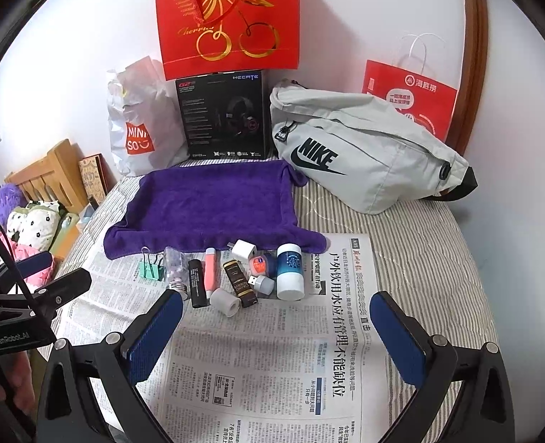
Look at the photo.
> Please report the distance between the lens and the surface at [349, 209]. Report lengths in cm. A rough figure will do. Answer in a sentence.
The surface at [349, 209] sits about 42 centimetres away.
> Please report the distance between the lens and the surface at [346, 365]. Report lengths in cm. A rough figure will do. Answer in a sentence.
The surface at [346, 365] sits about 21 centimetres away.
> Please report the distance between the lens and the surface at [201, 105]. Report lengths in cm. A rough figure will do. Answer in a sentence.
The surface at [201, 105] sits about 45 centimetres away.
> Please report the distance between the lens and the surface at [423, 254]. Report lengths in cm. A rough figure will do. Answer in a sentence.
The surface at [423, 254] sits about 33 centimetres away.
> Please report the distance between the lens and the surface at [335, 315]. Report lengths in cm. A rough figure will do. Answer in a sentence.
The surface at [335, 315] sits about 27 centimetres away.
